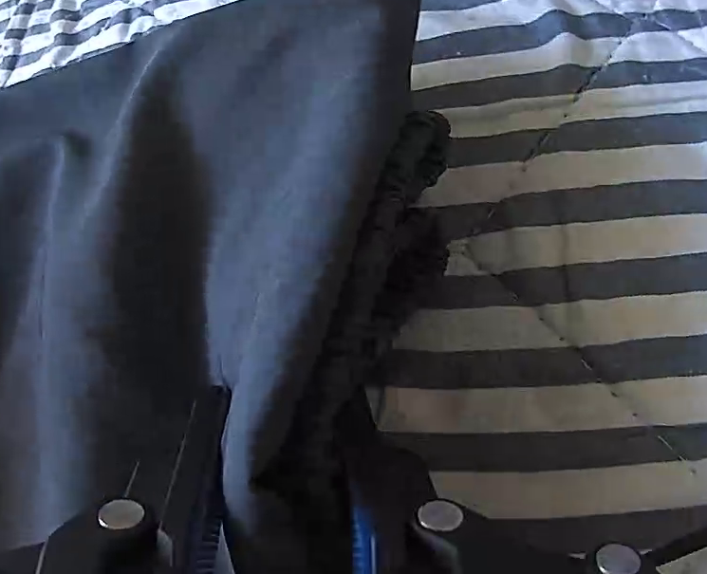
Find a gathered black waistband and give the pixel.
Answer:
(399,212)

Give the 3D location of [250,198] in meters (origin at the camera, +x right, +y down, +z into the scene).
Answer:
(-0.022, -0.019, 0.121)

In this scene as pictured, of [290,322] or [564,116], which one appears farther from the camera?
[564,116]

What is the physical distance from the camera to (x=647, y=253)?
13.0 centimetres

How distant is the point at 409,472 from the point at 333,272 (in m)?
0.036

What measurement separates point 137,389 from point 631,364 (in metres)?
0.115

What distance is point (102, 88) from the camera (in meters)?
0.146

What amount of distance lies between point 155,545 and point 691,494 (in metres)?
0.111

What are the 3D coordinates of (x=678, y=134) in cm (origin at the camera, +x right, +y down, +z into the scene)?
(8.8, -3.8, 13.5)

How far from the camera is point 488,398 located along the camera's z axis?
0.437 ft

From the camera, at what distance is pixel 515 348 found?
0.441 ft

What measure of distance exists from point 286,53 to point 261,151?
0.94 inches

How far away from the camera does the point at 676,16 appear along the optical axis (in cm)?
14.3

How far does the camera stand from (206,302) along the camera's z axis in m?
0.127

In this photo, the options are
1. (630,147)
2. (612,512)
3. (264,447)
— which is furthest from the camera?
(630,147)

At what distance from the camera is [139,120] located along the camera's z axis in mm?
131

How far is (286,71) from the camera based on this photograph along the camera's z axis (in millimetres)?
122

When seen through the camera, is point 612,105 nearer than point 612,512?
No
